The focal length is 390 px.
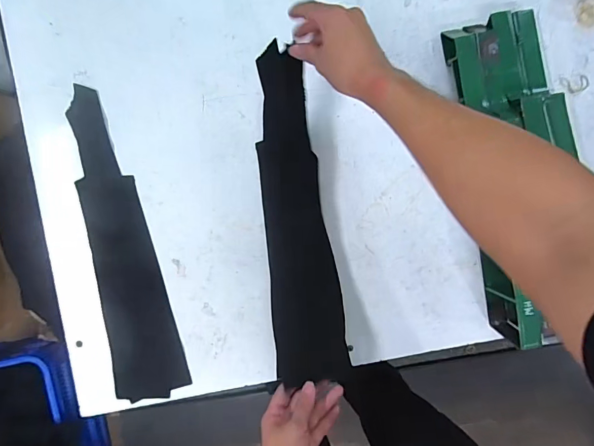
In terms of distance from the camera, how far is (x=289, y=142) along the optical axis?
1.861 ft

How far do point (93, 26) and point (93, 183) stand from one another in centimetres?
23.1

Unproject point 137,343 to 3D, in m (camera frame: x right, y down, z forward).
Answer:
(-0.253, 0.191, 0.622)

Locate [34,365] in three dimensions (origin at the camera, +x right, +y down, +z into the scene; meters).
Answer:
(-0.715, 0.388, 1.068)

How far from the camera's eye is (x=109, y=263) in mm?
610

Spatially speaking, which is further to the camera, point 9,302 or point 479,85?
point 9,302

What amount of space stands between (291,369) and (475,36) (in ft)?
1.823

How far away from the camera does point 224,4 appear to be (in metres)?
0.603

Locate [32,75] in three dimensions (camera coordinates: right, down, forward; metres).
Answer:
(-0.385, -0.214, 0.569)

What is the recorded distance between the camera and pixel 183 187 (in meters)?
0.616

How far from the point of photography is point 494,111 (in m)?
0.579

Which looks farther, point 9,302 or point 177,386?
point 9,302

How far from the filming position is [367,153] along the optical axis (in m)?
0.623

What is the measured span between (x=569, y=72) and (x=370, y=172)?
36.5cm

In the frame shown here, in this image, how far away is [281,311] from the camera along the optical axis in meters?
0.572

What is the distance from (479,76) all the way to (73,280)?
690 millimetres

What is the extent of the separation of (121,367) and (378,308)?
42.3 centimetres

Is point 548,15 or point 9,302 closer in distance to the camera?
point 548,15

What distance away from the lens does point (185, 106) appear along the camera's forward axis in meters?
0.604

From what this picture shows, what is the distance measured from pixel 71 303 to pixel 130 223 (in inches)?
6.15

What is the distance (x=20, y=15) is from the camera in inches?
22.16
